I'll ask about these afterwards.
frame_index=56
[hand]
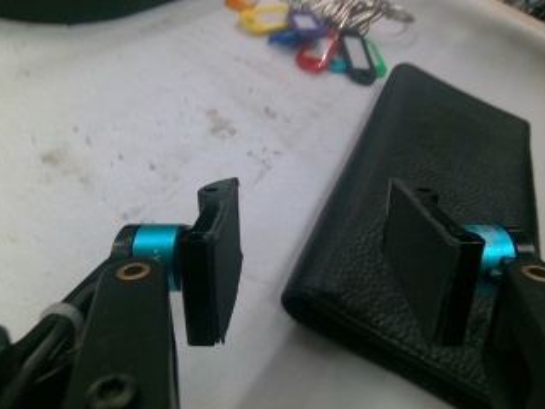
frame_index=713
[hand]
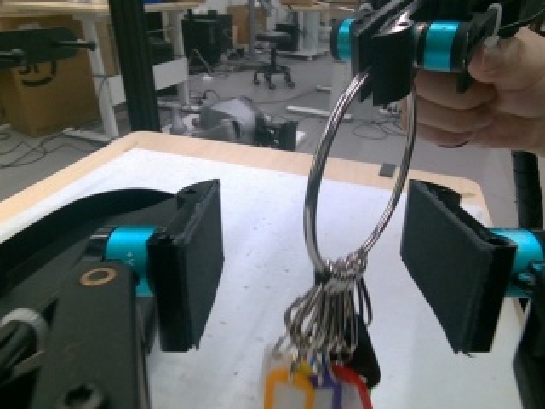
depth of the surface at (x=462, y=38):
11.4 centimeters
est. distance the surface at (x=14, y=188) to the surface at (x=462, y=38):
199.8 centimeters
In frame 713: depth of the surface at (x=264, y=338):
27.3 centimeters
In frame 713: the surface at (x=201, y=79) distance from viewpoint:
352.6 centimeters
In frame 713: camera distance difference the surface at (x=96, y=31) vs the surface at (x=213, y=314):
158.8 centimeters
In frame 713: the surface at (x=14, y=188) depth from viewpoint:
168.6 centimeters
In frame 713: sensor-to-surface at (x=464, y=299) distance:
7.8 centimeters
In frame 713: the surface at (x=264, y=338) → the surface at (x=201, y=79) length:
356.4 centimeters
